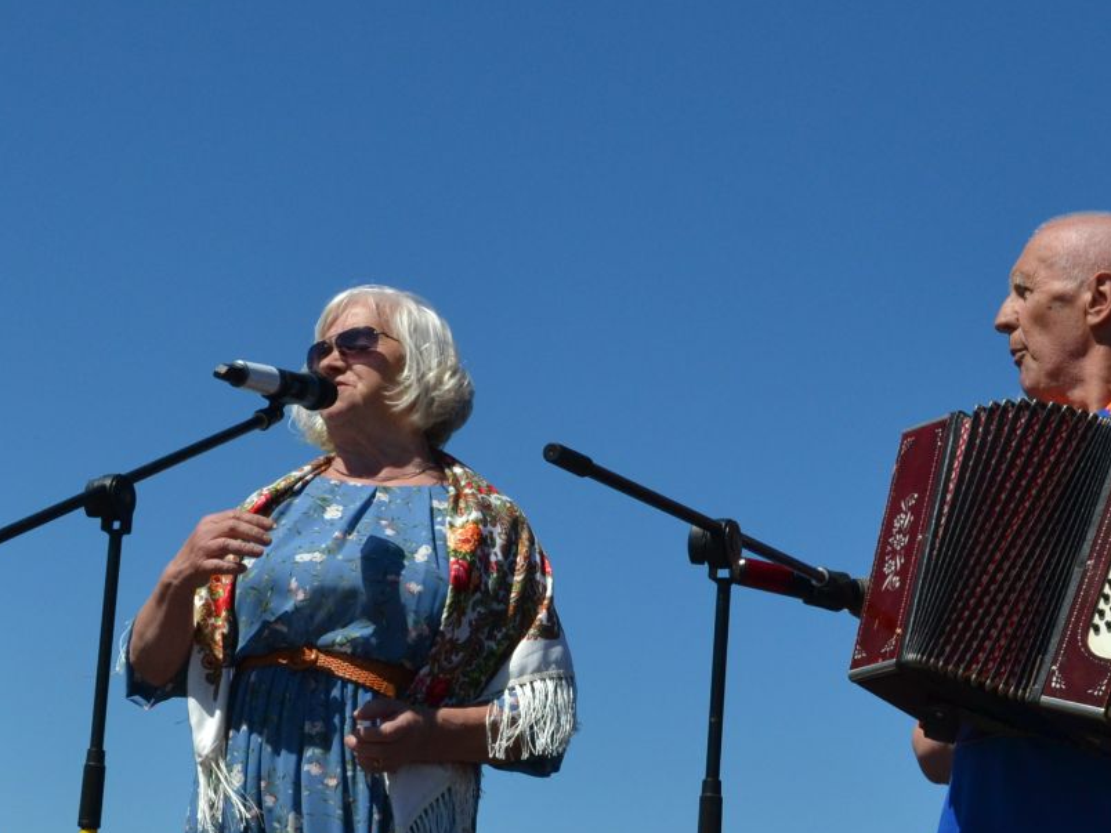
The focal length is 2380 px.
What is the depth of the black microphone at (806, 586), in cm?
293.2
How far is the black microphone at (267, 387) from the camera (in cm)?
304.5
